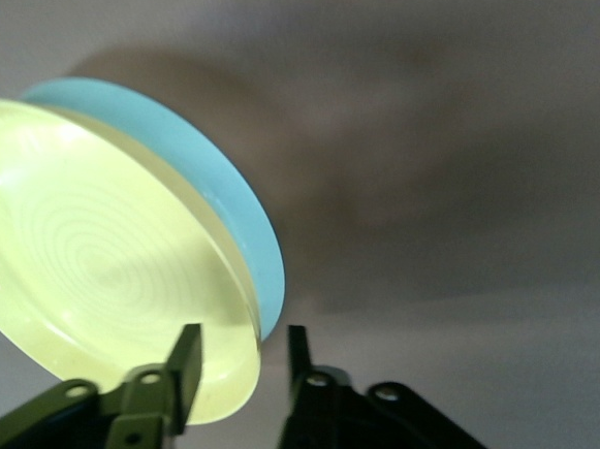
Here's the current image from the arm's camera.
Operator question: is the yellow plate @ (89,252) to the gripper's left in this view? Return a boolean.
true
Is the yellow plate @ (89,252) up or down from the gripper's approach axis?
up
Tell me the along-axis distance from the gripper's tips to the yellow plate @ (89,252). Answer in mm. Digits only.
42
